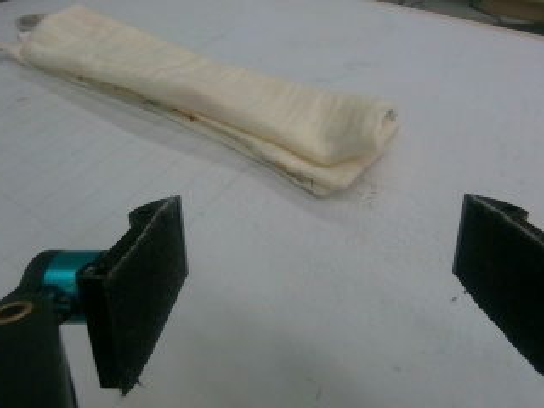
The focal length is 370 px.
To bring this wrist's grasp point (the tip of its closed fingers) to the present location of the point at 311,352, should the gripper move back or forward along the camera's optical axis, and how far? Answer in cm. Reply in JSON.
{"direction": "forward", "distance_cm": 3.3}

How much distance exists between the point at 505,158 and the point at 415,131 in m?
0.06

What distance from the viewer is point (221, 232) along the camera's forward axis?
0.615 ft

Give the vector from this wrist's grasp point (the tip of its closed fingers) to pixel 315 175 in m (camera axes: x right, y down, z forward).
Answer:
(0.012, -0.022, 0.087)

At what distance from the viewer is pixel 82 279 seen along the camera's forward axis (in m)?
0.07

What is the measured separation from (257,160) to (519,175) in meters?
0.16

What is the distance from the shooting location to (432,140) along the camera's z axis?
0.24 m

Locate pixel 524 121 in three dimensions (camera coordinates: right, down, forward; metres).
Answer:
(0.179, -0.059, 0.256)

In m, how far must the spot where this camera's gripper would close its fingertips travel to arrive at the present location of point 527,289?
0.06

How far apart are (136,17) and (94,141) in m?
0.21

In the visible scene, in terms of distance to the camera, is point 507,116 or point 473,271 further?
point 507,116

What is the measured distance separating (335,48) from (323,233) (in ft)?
0.72

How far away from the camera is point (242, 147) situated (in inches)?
9.00

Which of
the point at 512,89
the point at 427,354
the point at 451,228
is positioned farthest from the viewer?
the point at 512,89

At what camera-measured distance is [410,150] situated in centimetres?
23.3

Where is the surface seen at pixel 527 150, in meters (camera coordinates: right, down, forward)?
(0.166, -0.035, 0.234)

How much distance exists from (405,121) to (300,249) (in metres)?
0.14

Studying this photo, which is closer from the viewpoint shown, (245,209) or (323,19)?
(245,209)

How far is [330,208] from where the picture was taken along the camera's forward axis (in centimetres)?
19.9

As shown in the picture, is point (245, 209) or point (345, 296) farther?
point (245, 209)

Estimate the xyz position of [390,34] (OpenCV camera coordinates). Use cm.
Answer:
(11.6, -16.5, 35.6)

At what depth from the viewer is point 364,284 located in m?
0.17

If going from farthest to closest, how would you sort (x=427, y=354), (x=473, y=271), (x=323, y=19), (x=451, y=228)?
(x=323, y=19)
(x=451, y=228)
(x=427, y=354)
(x=473, y=271)

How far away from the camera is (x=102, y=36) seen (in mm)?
299

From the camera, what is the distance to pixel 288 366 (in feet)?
0.47

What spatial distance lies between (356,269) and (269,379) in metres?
0.06

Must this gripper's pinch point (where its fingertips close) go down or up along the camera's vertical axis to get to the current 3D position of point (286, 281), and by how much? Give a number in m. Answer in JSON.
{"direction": "down", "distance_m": 0.029}
